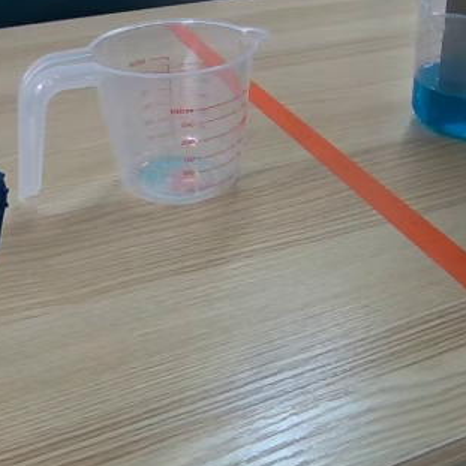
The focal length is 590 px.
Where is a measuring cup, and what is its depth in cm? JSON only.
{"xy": [173, 80], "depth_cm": 28.8}
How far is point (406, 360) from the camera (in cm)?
24.1
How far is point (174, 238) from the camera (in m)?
0.32
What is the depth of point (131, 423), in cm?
21.8
